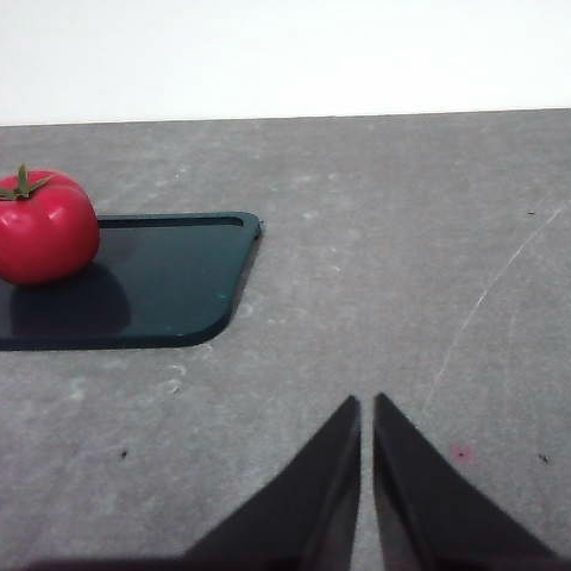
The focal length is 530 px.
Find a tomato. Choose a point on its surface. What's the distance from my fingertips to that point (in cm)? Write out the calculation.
Where the fingertips would meet: at (368, 412), depth: about 12.3 cm
Tomato: at (36, 223), depth: about 33.6 cm
Forward = object depth - fingertip depth = 33.6 - 12.3 = 21.3 cm
Right of the fingertips: about -20.5 cm
Down from the fingertips: about -6.8 cm
Straight-line distance = sqrt(forward^2 + right^2 + down^2) = sqrt(21.3^2 + (-20.5)^2 + (-6.8)^2) = 30.3 cm
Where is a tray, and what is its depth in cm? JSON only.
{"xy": [162, 282], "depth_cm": 36.9}
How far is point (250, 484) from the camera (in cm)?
23.9
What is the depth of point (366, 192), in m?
0.493
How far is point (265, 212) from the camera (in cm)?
46.4
